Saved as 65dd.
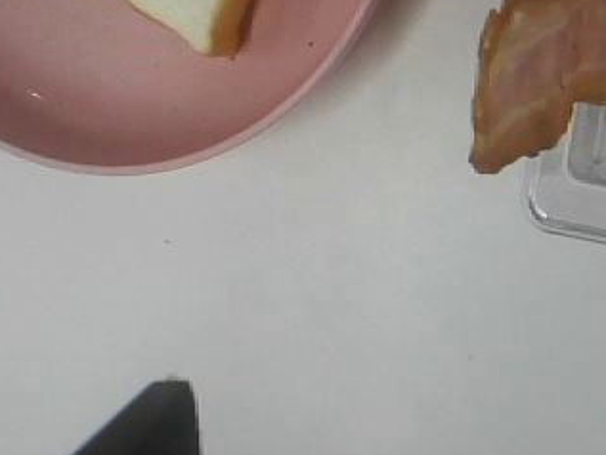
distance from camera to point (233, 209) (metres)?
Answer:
0.336 m.
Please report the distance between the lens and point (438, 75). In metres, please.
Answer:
0.304 m.
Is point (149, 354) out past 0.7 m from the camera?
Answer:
No.
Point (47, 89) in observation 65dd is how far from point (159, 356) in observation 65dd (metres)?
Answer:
0.102 m.
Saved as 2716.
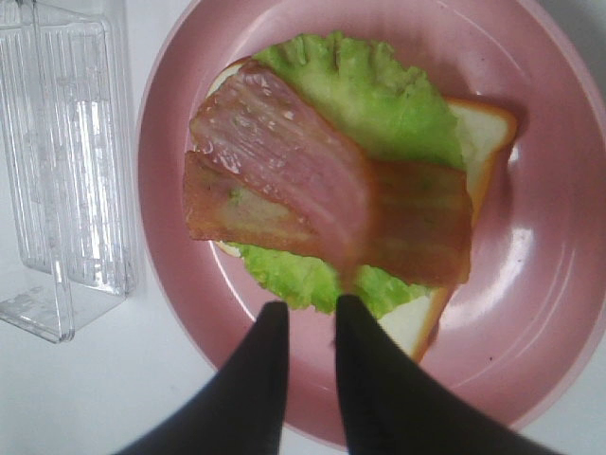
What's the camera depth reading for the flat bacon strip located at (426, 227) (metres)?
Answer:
0.164 m.
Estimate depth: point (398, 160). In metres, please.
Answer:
0.168 m.
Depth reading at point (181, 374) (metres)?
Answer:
0.301 m.
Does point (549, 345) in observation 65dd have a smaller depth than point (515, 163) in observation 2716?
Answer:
No.
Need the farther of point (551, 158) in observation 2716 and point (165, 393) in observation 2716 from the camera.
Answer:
Point (165, 393) in observation 2716.
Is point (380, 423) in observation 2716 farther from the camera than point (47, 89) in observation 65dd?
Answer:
No.
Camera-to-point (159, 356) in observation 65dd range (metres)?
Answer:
0.356 m.
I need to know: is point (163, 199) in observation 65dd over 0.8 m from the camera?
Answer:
No.
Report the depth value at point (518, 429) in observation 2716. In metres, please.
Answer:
0.166 m.
